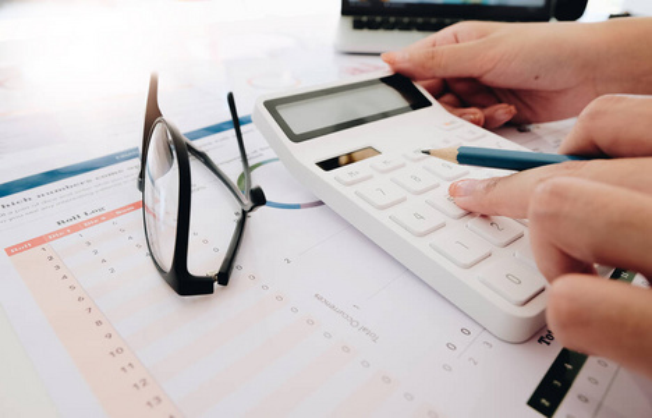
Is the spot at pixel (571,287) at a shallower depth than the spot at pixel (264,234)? yep
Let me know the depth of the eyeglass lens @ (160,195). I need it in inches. about 9.1 inches
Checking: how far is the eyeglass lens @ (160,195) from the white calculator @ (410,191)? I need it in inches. about 4.3 inches
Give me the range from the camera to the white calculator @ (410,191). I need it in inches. about 9.9 inches
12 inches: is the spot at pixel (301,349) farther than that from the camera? nope
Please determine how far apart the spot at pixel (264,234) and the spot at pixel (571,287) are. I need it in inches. about 5.2 inches
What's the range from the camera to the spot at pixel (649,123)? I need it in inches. about 8.7 inches
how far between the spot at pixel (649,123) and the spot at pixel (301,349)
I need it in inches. about 6.5 inches
